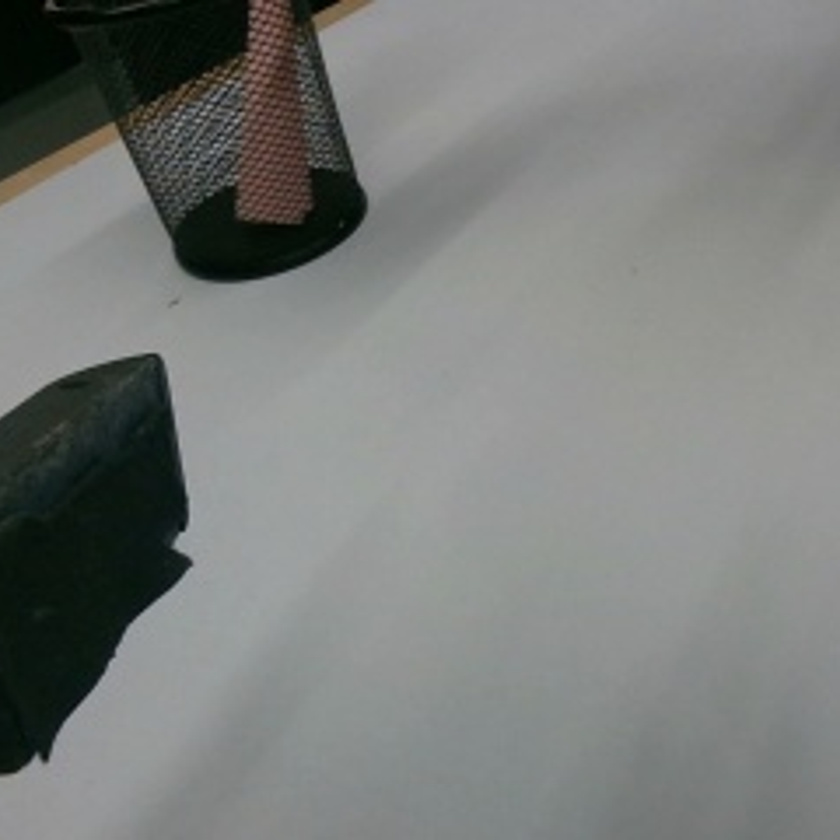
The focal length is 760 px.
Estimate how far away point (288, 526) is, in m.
0.199
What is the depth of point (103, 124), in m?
1.715
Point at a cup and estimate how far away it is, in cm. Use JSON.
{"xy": [229, 141], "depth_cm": 26.8}
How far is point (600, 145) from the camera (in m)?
0.335
